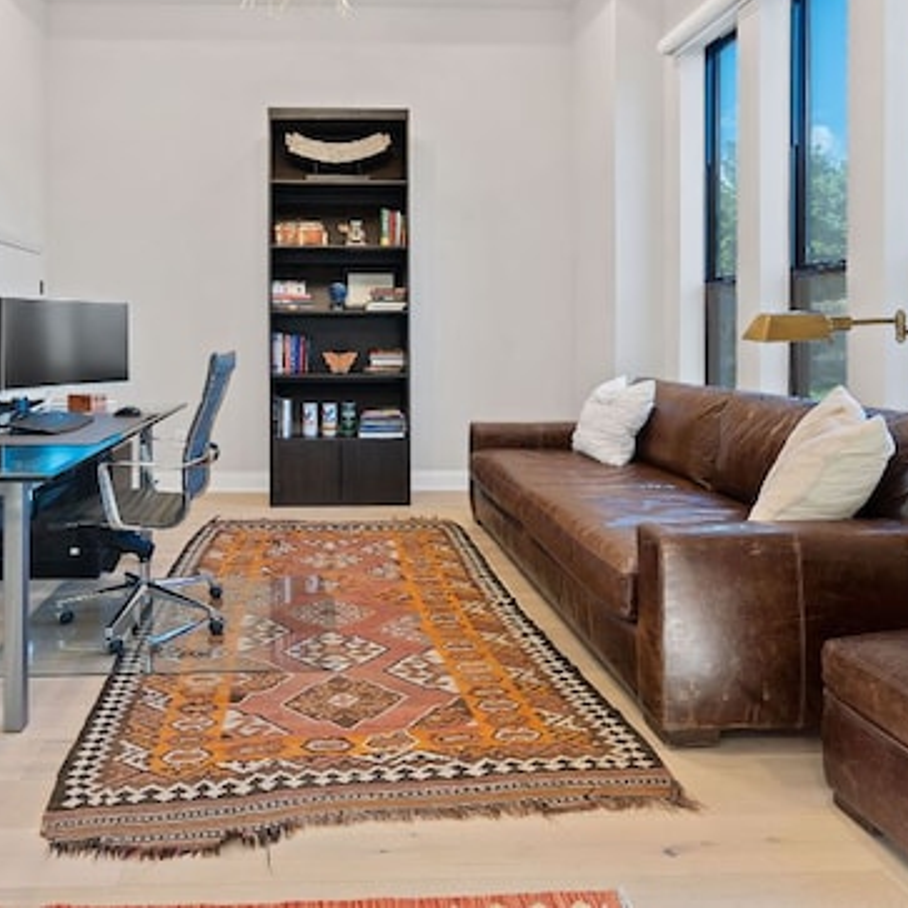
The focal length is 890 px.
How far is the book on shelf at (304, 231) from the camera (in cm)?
548.8
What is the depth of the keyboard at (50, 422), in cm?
342.1
